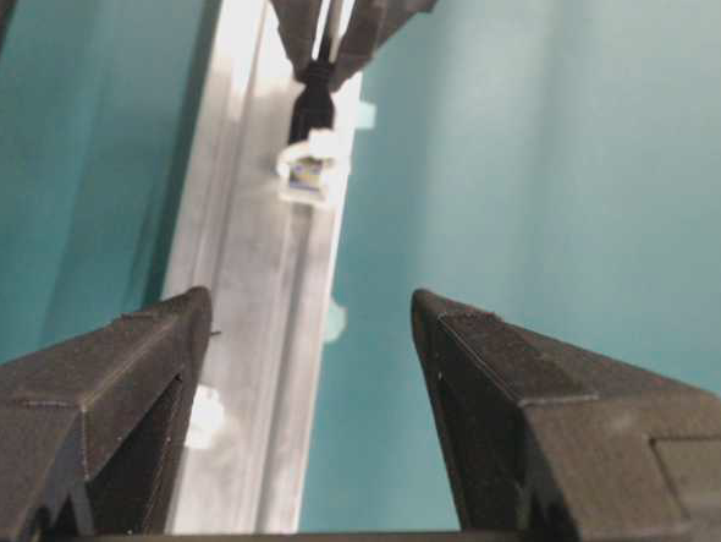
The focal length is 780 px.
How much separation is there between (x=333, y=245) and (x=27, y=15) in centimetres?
15.9

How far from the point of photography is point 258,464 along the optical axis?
0.270 meters

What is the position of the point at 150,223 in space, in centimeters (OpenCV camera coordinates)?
(-8.2, -1.9, 30.3)

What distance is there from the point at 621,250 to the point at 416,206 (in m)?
0.092

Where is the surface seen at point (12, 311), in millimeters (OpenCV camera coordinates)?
(-129, 15, 285)

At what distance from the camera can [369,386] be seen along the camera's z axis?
30.5 centimetres

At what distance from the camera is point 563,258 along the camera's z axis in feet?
1.092

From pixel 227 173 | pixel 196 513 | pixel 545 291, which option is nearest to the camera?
pixel 196 513

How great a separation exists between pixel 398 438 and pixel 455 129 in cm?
13.4

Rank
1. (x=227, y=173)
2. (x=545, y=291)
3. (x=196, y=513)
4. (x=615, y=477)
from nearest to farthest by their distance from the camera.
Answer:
1. (x=615, y=477)
2. (x=196, y=513)
3. (x=227, y=173)
4. (x=545, y=291)

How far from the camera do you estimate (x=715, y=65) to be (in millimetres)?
370

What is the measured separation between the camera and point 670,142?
0.355 m

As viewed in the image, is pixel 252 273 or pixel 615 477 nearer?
pixel 615 477

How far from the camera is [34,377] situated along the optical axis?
9.4cm

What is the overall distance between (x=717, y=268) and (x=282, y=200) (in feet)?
0.636

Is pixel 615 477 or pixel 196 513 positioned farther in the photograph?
pixel 196 513

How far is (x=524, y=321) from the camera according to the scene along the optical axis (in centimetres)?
32.3

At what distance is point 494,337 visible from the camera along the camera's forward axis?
0.376 feet

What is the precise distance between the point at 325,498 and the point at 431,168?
0.142 m

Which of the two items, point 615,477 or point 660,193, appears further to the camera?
point 660,193

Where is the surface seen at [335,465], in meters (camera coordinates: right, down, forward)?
(-0.009, 0.074, 0.295)

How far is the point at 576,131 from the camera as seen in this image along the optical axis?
0.348 meters

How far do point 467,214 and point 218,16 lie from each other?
0.444ft
